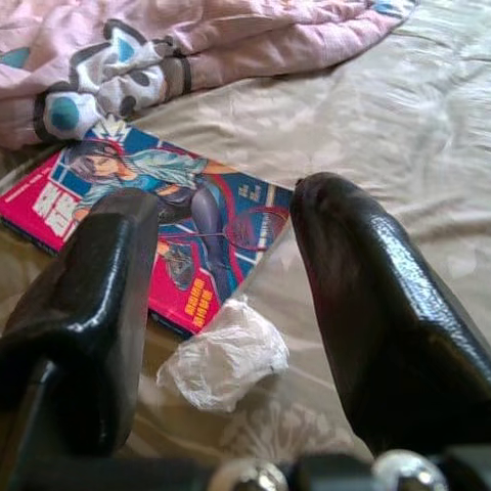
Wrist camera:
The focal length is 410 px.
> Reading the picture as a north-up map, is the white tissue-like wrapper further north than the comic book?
No.
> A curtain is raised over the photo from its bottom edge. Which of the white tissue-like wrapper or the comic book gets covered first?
The white tissue-like wrapper.
